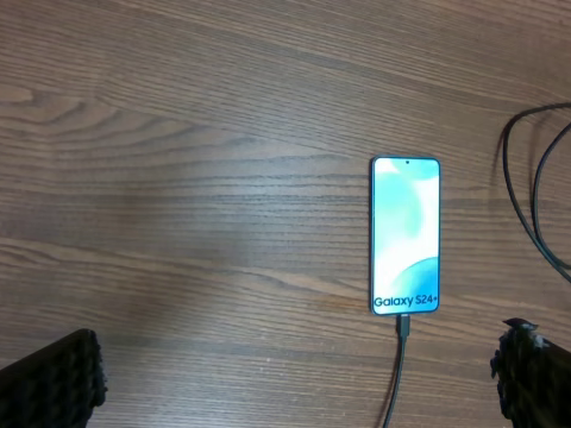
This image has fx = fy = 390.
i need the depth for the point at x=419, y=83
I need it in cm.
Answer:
approx. 39.8cm
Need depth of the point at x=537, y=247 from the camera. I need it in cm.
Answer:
approx. 43.3cm
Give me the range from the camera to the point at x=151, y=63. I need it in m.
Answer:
approx. 0.339m
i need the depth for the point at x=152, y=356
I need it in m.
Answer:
approx. 0.342m
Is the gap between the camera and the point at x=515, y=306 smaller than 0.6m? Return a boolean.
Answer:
true
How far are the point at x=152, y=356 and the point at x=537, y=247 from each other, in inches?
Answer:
approx. 16.6in
